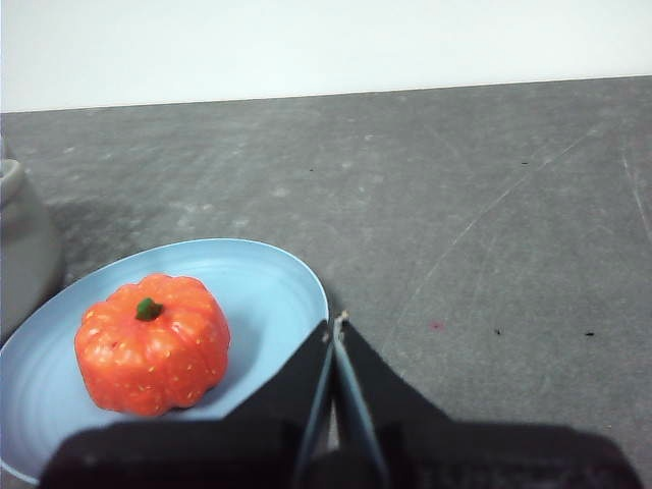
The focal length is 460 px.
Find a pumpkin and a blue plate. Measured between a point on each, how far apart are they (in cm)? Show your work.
Pumpkin: pixel (153, 345), depth ≈ 22.8 cm
Blue plate: pixel (275, 284), depth ≈ 33.4 cm
Offset across the image ≈ 5.1 cm
Depth offset = 33.4 - 22.8 = 10.6 cm
Total distance = √(offset across the image² + depth offset²) = √(5.1² + 10.6²) = 11.8 cm
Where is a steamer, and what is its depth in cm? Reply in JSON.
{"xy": [20, 246], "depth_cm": 29.5}
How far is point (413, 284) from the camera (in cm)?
33.1
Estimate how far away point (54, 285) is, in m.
0.333
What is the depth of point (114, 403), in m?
0.235
